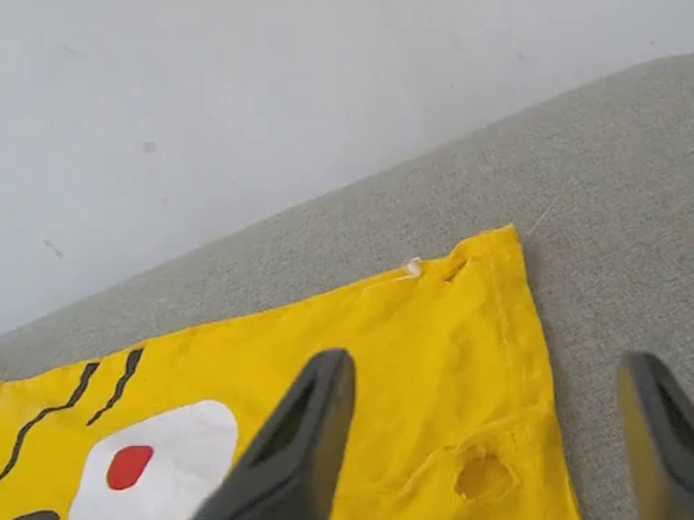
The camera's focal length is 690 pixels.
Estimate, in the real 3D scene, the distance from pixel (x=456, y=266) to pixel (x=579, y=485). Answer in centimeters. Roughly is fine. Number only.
13

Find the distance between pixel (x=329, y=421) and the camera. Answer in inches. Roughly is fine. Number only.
4

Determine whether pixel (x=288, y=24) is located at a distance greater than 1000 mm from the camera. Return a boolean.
false

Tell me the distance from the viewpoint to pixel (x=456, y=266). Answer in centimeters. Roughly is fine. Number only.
33

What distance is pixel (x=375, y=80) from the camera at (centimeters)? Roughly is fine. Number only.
59

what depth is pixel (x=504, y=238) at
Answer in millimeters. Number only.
326

